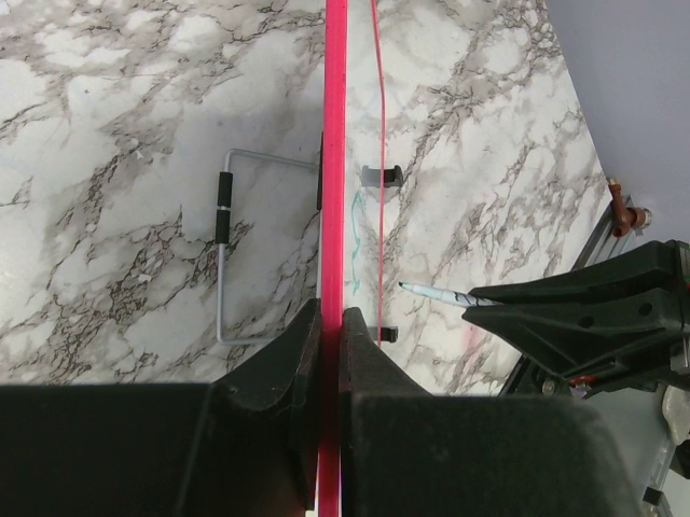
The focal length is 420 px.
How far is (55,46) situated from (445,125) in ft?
1.203

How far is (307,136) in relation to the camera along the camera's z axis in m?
0.374

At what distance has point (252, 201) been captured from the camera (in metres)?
0.345

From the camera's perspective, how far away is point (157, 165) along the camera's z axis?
0.301 metres

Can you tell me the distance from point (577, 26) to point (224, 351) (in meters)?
0.667

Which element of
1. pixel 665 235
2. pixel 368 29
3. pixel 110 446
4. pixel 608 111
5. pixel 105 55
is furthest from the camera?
pixel 665 235

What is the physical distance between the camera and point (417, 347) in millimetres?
459

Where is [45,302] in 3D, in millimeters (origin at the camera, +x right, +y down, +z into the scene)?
(-191, 24, 264)

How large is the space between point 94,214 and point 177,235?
5.5 cm

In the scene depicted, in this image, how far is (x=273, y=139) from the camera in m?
0.354

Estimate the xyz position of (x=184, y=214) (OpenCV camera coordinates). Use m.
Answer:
(-0.121, -0.036, 0.313)

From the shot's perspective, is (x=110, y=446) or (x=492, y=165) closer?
(x=110, y=446)

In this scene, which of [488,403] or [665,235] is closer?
[488,403]

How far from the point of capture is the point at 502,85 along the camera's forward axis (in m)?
0.541

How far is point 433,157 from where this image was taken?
1.536ft

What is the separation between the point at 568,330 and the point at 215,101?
0.298 metres

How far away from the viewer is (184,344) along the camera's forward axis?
12.40 inches
